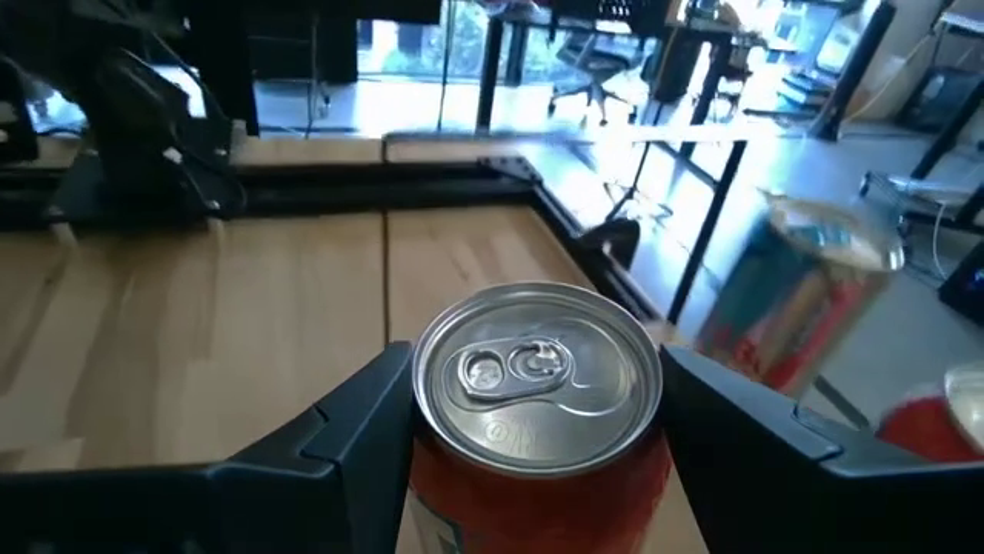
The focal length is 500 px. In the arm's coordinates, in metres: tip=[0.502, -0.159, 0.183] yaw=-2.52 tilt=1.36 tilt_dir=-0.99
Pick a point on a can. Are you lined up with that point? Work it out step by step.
Can: at (541, 467)
Where the gripper would land, going straight down: (549, 363)
Offset right in the picture ≈ -0.003 m
Offset up in the picture ≈ -0.027 m
Picture right, in the arm's axes = (cos(yaw), sin(yaw)) = (cos(-2.52), sin(-2.52)) = (-0.813, -0.582)
Picture up, in the arm's axes = (-sin(yaw), cos(yaw)) = (0.582, -0.813)
Move = offset right × picture right + offset up × picture up = -0.003 × (-0.813, -0.582) + (-0.027) × (0.582, -0.813) = (-0.013, 0.024) m
New position = tip + move = (0.502, -0.159) + (-0.013, 0.024) = (0.489, -0.135) m
Distance to move = √((-0.013)² + 0.024²) = 0.027 m
Lined up (within 0.02 m)? 0.027 ≥ 0.02, so no
